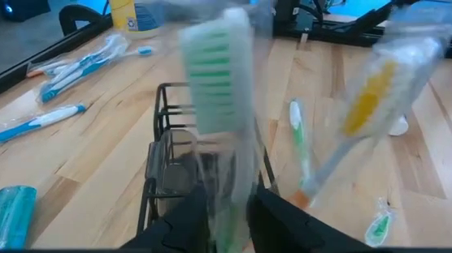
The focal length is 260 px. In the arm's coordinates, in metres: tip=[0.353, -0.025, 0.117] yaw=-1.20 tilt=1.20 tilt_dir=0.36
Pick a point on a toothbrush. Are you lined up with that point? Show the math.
Toothbrush: at (67, 112)
Going straight down, the gripper lands at: (229, 194)
Error right in the picture ~ -0.190 m
Error up in the picture ~ 0.224 m
Picture right, in the arm's axes = (cos(yaw), sin(yaw)) = (cos(-1.20), sin(-1.20)) = (0.362, -0.932)
Picture up, in the arm's axes = (-sin(yaw), cos(yaw)) = (0.932, 0.362)
Move = error right * picture right + error up * picture up = -0.190 * (0.362, -0.932) + 0.224 * (0.932, 0.362) = (0.140, 0.258) m
Target = tip + move = (0.353, -0.025) + (0.140, 0.258) = (0.493, 0.233) m
Length of the move = sqrt(0.140**2 + 0.258**2) = 0.294 m
Lined up (within 0.02 m)? 0.294 >= 0.02, so no
